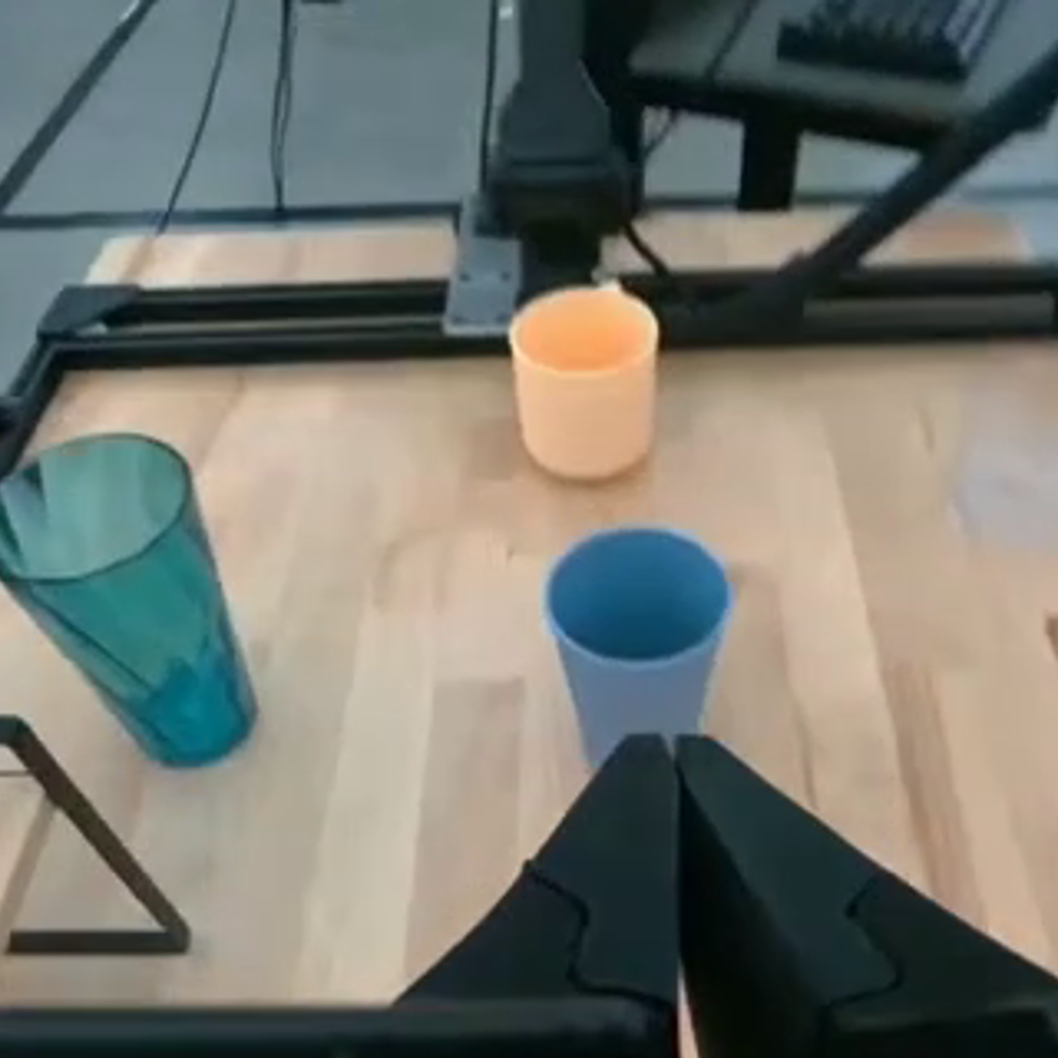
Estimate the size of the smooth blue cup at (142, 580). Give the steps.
Real size: about 16.4 cm
Edges: (37, 457), (256, 713)
Size in the image = sqrt((256 - 37)^2 + (713 - 457)^2) = 337 px
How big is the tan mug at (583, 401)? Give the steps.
Real size: about 11.4 cm
Edges: (583, 289), (583, 477)
Size in the image = 477 - 289 = 188 px
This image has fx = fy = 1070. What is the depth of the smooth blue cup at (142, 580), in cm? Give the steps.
Depth = focal length * real size / size in the image = 1070 * 16.4 / 337 = 52.1 cm
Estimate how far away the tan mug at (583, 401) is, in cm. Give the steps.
Depth = focal length * real size / size in the image = 1070 * 11.4 / 188 = 64.9 cm
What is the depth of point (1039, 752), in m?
0.529
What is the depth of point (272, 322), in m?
0.785
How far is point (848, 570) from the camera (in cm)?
61.3
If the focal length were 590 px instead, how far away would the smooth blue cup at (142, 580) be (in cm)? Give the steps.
Depth = focal length * real size / size in the image = 590 * 16.4 / 337 = 28.7 cm
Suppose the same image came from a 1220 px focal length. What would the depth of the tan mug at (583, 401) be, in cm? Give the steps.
Depth = focal length * real size / size in the image = 1220 * 11.4 / 188 = 74.0 cm
